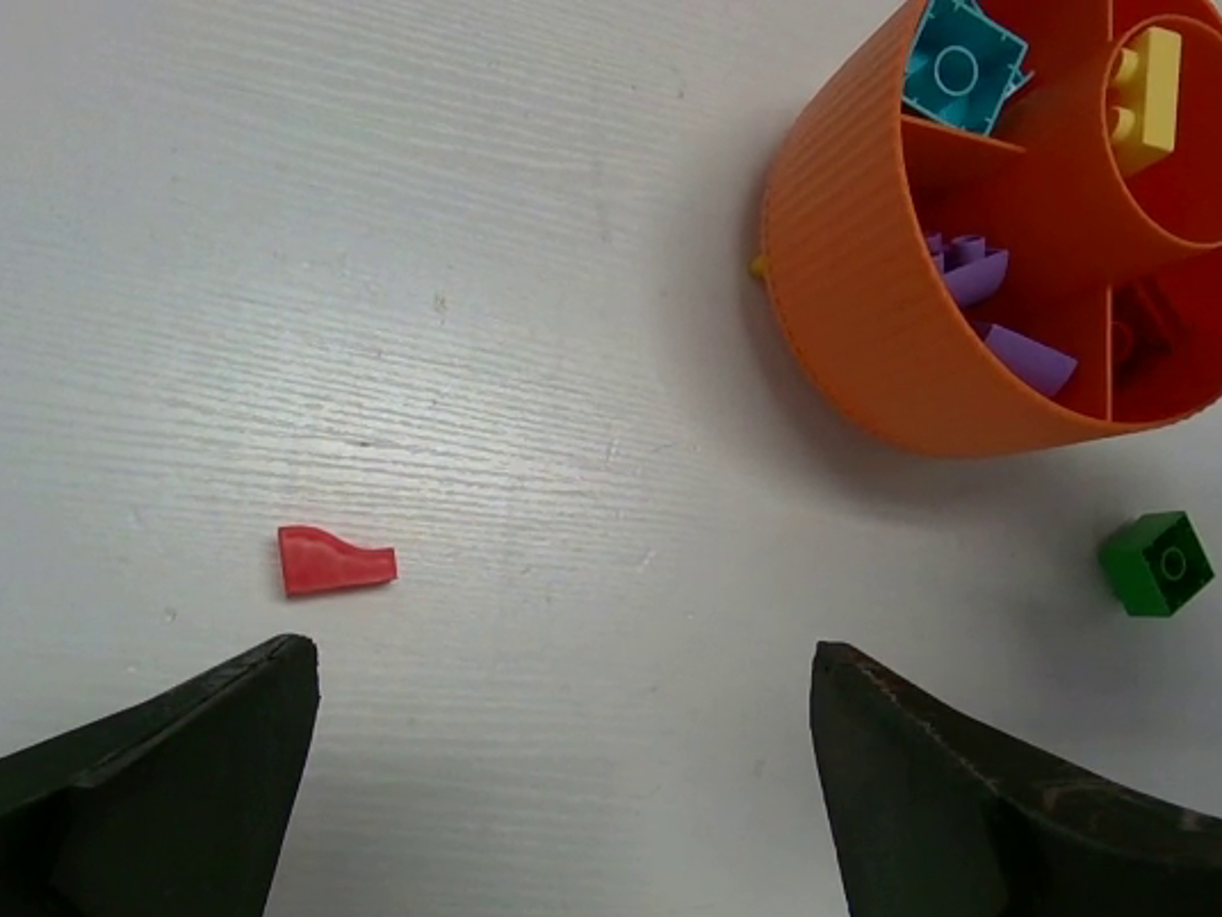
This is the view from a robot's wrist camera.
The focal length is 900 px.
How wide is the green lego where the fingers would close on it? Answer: About 0.040 meters
